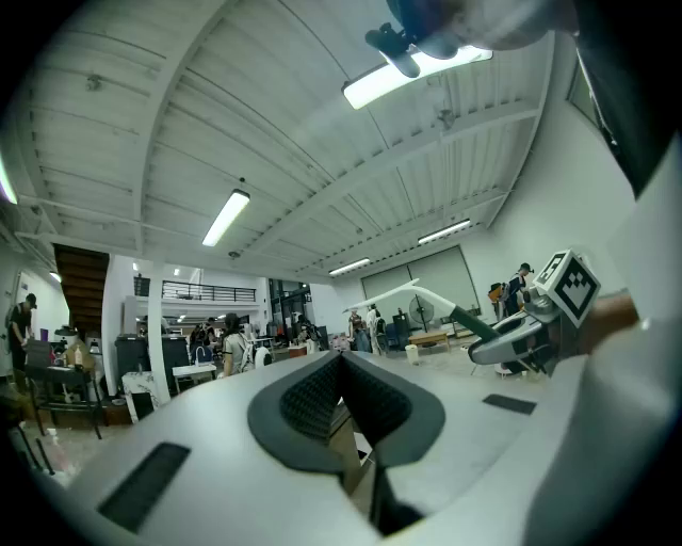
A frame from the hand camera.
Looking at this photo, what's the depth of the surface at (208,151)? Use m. 1.057
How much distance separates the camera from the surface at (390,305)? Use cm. 509.7
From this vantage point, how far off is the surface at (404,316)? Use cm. 444.3
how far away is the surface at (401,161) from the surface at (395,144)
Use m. 0.213
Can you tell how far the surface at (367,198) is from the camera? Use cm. 232.1
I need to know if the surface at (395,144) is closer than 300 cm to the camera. Yes
